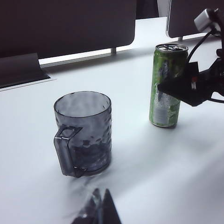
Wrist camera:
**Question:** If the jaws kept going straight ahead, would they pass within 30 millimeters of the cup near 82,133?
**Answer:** no

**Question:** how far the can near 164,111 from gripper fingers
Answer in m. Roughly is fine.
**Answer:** approximately 0.30 meters

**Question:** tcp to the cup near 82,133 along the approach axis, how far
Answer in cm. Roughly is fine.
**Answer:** approximately 15 centimeters

